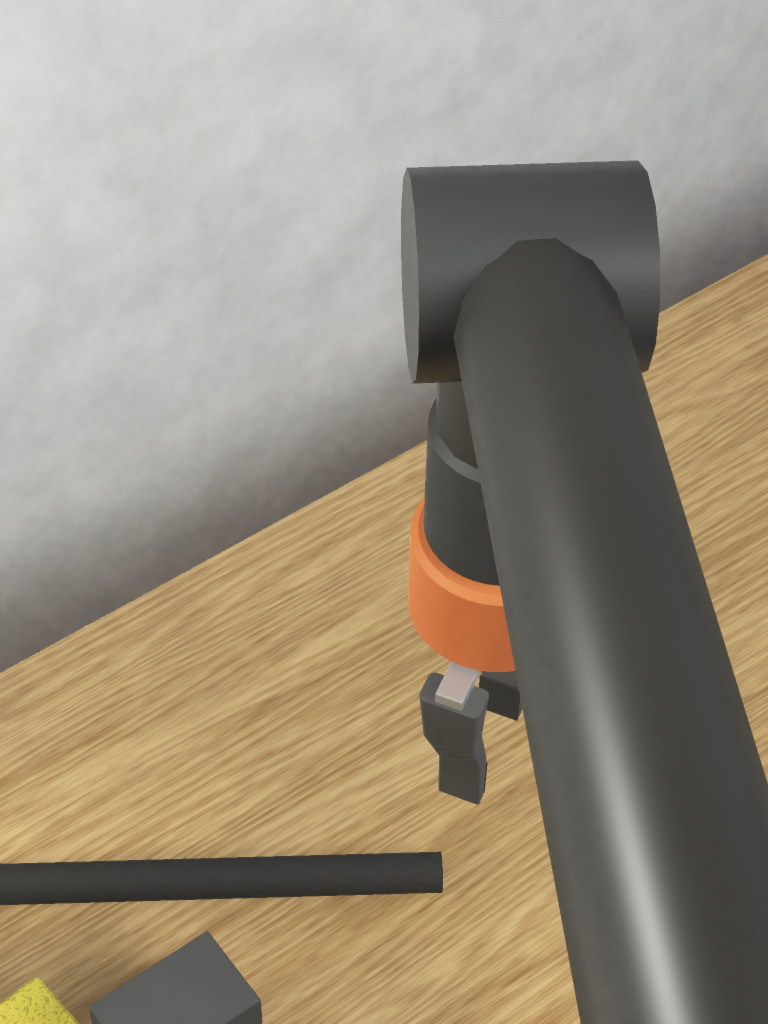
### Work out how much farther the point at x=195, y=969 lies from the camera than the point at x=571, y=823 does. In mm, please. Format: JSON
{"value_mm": 642}

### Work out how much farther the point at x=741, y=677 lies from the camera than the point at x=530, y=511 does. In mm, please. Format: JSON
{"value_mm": 815}

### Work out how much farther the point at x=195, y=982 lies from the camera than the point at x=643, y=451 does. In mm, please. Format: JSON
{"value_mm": 548}

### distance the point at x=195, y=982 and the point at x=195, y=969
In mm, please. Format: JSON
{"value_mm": 8}

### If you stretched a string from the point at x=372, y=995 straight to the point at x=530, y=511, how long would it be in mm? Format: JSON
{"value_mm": 719}

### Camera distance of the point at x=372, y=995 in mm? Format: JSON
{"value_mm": 1168}

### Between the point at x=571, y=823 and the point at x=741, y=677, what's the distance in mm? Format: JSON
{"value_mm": 913}

